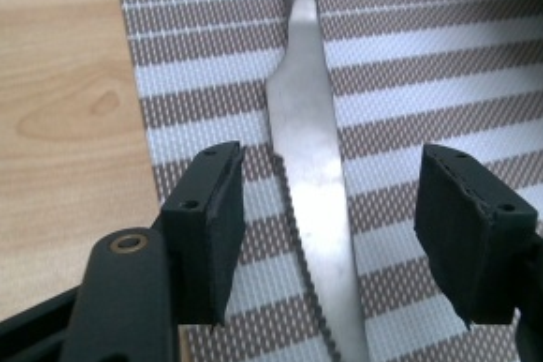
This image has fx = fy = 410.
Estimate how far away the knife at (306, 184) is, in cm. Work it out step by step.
True span ≈ 1.7 cm
Edge pixels: (287, 188), (342, 179)
Span in pixels = sqrt((342 - 287)^2 + (188 - 179)^2) = 56 px
Distance from the camera = focal length * true span / span in pixels = 410 * 1.7 / 56 = 12.4 cm
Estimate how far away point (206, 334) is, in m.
0.101
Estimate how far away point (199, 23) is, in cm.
13.7
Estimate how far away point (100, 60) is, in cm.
12.5
